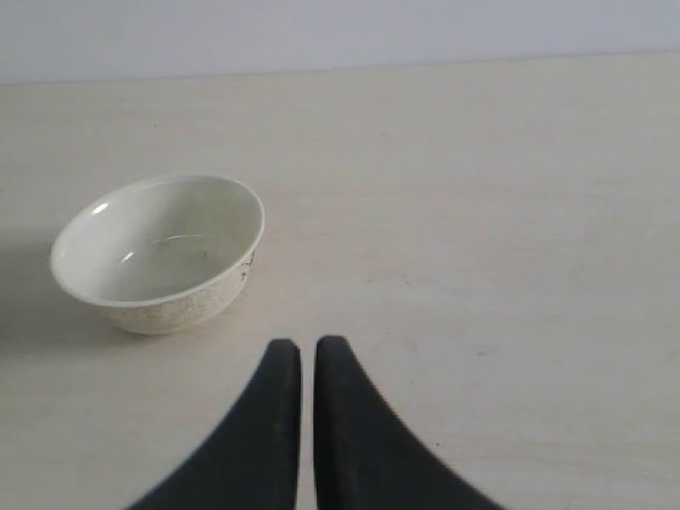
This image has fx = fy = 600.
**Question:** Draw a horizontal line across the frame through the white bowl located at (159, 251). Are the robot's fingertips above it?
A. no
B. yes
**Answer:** A

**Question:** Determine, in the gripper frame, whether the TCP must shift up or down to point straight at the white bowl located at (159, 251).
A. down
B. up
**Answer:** A

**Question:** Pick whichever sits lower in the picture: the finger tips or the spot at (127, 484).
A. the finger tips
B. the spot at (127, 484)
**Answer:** B

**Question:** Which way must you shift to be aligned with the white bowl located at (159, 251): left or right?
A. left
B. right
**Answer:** A

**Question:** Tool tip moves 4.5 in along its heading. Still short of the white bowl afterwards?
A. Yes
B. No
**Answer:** A

